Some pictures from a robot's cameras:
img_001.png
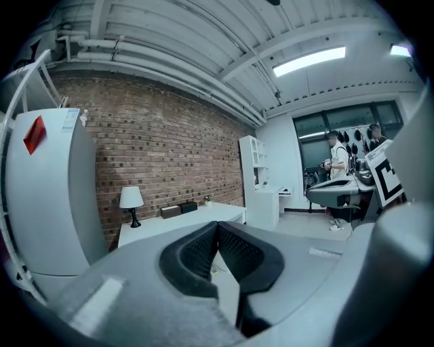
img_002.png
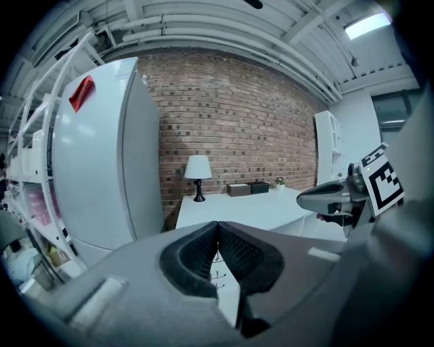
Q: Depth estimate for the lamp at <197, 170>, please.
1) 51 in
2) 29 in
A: 2
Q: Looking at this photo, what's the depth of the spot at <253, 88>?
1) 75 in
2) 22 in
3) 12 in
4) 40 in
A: 4
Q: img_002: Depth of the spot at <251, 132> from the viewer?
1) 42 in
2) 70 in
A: 1
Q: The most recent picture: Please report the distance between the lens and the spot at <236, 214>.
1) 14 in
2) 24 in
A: 2
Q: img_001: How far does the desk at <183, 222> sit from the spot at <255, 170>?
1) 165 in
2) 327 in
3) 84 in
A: 3
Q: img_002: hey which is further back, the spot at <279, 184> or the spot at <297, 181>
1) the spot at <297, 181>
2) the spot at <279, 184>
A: 1
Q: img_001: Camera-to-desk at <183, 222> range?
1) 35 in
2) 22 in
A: 1
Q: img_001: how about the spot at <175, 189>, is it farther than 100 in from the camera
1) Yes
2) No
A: 2
